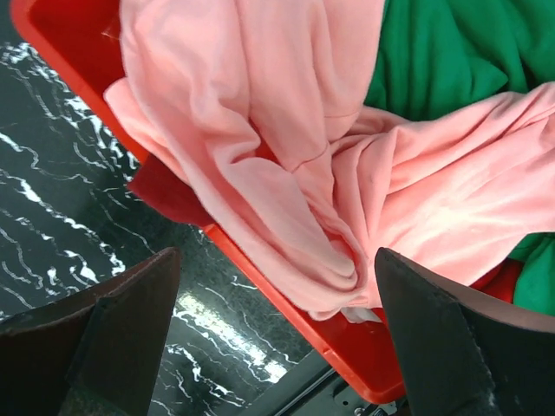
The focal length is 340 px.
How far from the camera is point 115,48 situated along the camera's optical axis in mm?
299

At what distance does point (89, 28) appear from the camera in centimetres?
28.5

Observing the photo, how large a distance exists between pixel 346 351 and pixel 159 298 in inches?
8.83

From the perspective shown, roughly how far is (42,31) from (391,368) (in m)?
0.408

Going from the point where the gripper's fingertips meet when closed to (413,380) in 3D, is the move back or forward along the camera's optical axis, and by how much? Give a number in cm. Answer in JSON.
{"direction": "back", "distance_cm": 4.1}

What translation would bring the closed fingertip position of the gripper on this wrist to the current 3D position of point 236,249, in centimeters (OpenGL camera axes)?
(-3.4, -1.1, -12.4)

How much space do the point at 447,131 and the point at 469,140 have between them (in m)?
0.017

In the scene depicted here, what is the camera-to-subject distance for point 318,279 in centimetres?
18.9

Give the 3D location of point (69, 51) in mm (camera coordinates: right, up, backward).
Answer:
(-161, 122, -256)

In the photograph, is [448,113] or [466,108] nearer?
[466,108]

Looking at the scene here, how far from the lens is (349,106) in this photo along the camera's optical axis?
0.761 ft

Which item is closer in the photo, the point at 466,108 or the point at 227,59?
the point at 227,59

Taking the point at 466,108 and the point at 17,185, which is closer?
the point at 466,108

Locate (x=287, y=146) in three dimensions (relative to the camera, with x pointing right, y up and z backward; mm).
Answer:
(4, 42, -221)

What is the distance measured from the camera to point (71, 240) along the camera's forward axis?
385 mm

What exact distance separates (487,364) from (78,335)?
0.088 meters

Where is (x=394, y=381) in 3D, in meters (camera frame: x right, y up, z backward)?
(0.106, -0.159, -0.316)

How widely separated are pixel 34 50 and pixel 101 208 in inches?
6.52

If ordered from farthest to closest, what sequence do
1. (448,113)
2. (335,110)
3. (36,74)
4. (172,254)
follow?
(36,74), (448,113), (335,110), (172,254)

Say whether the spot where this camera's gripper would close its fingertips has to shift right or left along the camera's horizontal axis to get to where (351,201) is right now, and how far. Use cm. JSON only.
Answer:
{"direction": "right", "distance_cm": 4.8}

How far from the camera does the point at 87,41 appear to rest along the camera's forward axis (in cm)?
27.8

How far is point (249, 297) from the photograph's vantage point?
37.4cm

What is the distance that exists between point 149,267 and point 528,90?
0.284m

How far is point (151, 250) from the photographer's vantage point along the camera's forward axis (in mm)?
374

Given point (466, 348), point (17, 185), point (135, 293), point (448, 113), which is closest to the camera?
point (466, 348)

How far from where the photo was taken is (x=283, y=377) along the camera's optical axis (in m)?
0.401

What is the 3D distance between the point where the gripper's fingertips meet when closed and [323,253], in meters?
0.042
